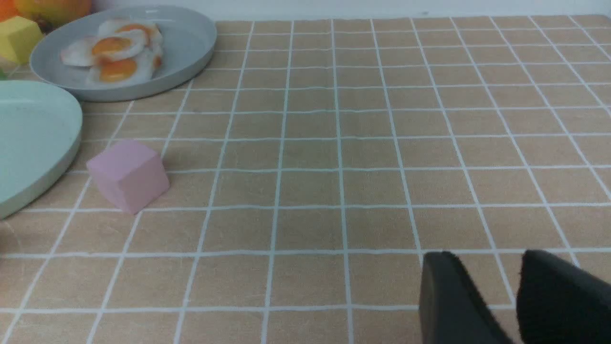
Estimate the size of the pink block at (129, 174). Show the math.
Actual size: about 5.2 cm
Edge pixels: (102, 194), (158, 153)
Size in the image = sqrt((158 - 102)^2 + (194 - 153)^2) = 69 px
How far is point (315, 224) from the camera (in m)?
0.300
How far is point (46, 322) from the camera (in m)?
0.252
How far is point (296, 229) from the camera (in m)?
0.297
